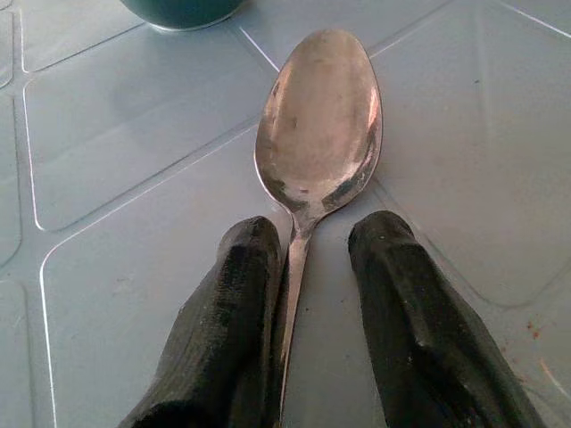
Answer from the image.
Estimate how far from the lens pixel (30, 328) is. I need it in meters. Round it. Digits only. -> 0.11
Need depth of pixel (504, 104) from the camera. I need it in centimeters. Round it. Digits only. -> 13
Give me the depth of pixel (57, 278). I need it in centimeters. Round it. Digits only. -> 11
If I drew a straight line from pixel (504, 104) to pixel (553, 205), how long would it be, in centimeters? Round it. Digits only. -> 4
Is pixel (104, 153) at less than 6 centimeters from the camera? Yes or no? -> no
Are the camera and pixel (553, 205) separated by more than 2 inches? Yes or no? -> yes
